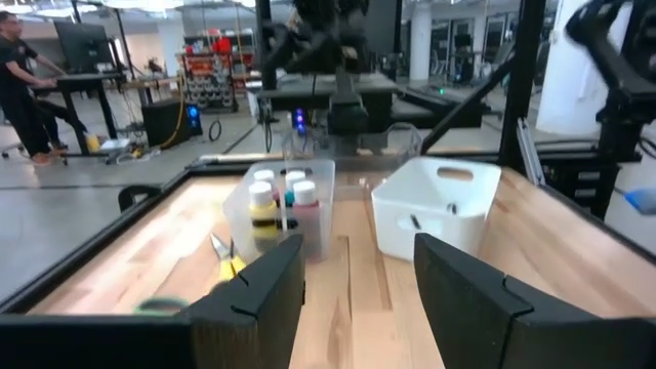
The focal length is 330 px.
1. A person stands in front of the camera, facing it. Which of their hands, left or right, is nearer to the yellow scissors at <228, 260>?
A) left
B) right
B)
2. If the image were mistakenly rotated a full 360 degrees, which side of centre would the yellow scissors at <228, 260> land on, left or right?
A) right
B) left
B)
